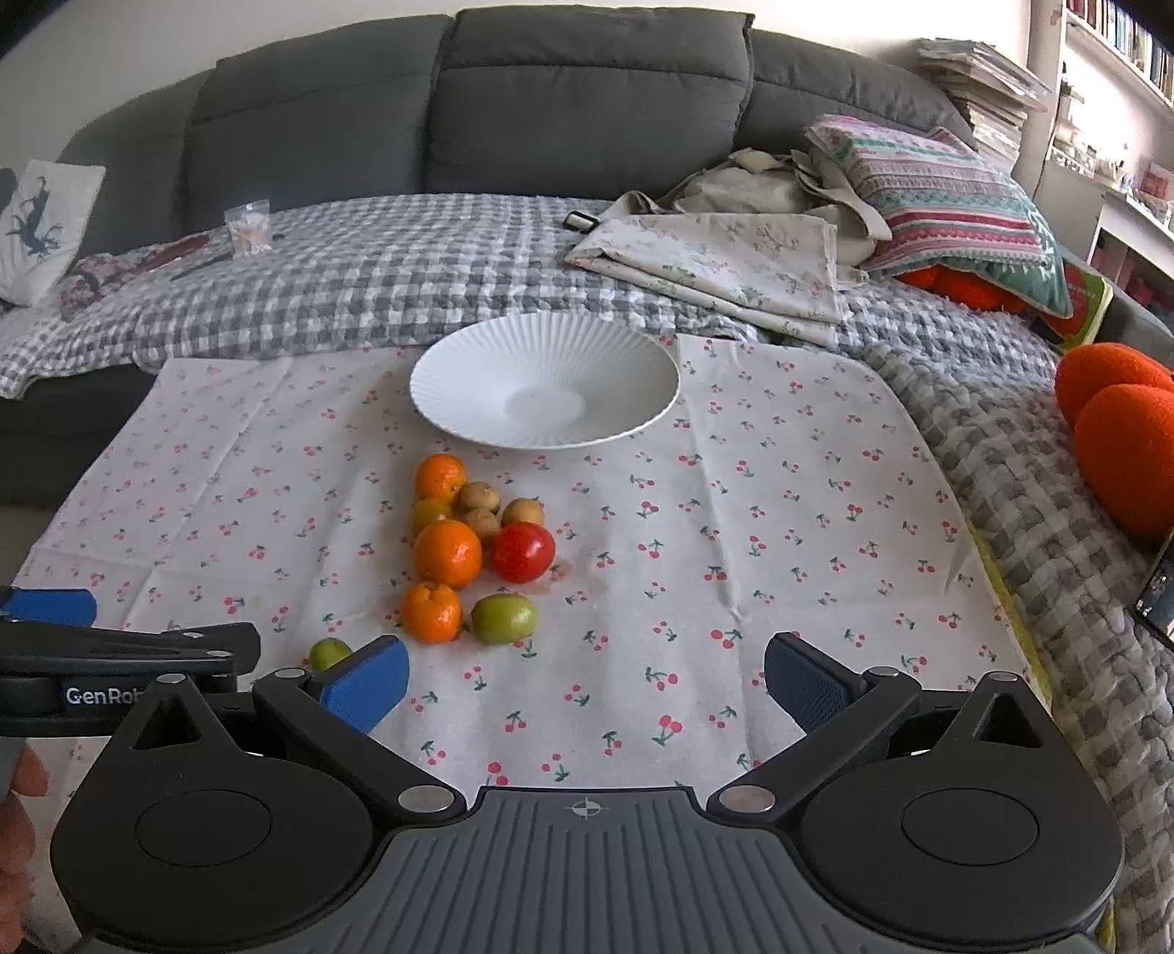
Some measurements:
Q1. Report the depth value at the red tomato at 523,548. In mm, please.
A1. roughly 310 mm

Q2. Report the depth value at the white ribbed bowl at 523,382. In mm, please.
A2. roughly 471 mm

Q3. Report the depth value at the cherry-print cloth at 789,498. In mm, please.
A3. roughly 381 mm

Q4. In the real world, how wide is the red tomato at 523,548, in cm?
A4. roughly 3.7 cm

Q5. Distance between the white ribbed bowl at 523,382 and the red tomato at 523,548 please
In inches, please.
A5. roughly 8.3 in

